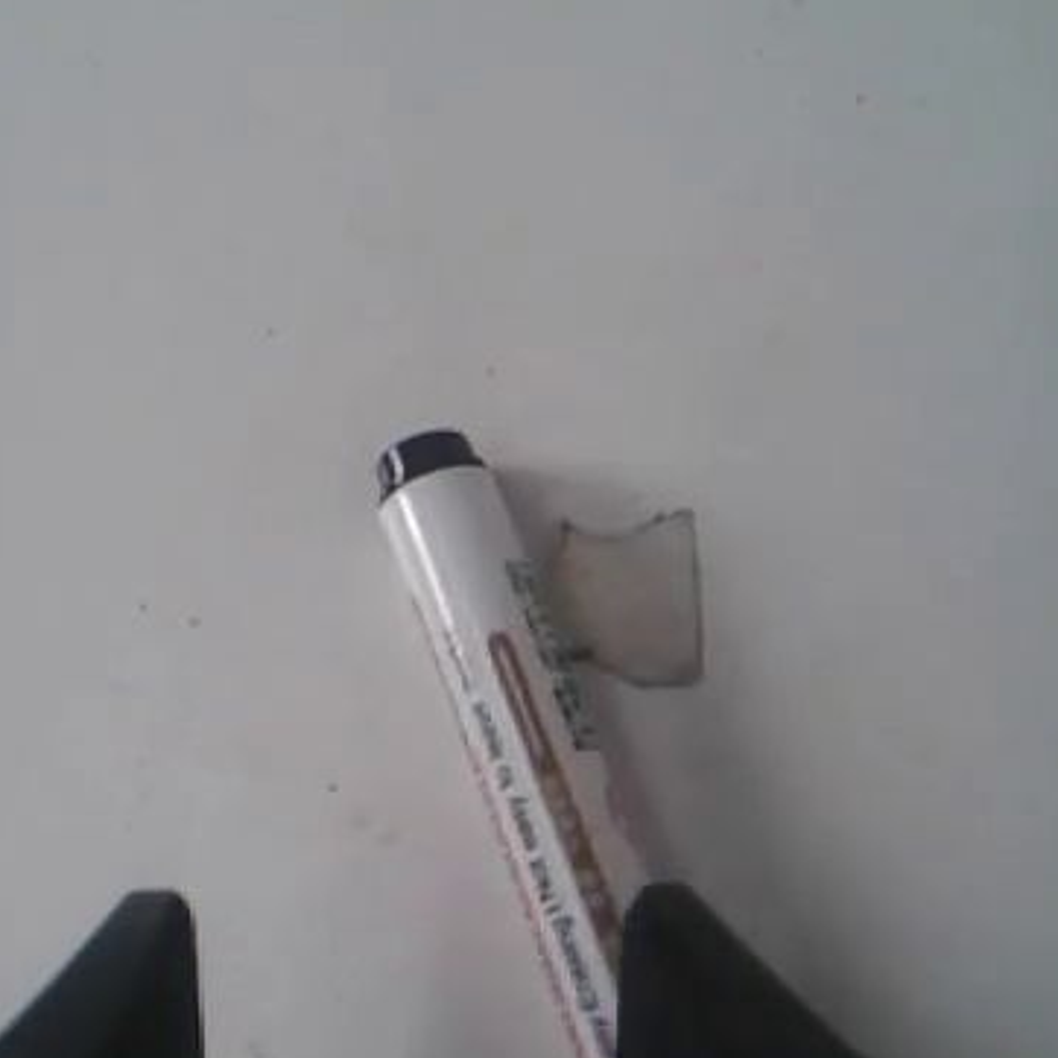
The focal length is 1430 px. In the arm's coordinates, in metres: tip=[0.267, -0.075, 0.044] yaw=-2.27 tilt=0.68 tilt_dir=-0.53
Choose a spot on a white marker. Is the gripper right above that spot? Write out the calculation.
White marker: pixel (469, 574)
Spot straight below the gripper: (444, 1012)
Offset right in the image ≈ 0.003 m
Offset up in the image ≈ 0.047 m
Image right, in the arm's axes = (cos(yaw), sin(yaw)) = (cos(-2.27), sin(-2.27)) = (-0.644, -0.765)
Image up, in the arm's axes = (-sin(yaw), cos(yaw)) = (0.765, -0.644)
Move = offset right · image right + offset up · image up = 0.003 · (-0.644, -0.765) + 0.047 · (0.765, -0.644) = (0.034, -0.033) m
New position = tip + move = (0.267, -0.075) + (0.034, -0.033) = (0.301, -0.108) m
Distance to move = √(0.034² + (-0.033)²) = 0.047 m
Lined up (within 0.02 m)? 0.047 ≥ 0.02, so no
